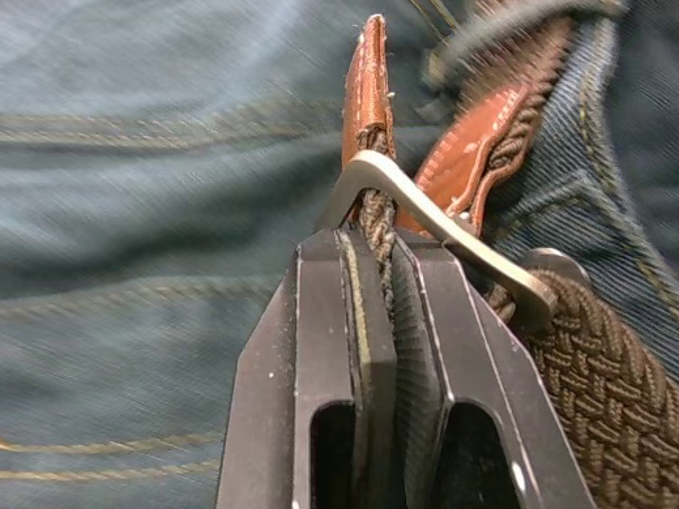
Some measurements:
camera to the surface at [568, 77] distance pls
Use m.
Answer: 0.115
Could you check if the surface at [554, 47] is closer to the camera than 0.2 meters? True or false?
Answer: True.
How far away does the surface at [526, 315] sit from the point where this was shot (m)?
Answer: 0.081
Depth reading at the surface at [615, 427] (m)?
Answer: 0.073
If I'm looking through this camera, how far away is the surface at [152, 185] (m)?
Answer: 0.136
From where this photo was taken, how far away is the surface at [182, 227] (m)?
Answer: 0.131
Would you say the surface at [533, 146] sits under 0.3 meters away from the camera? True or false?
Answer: True.
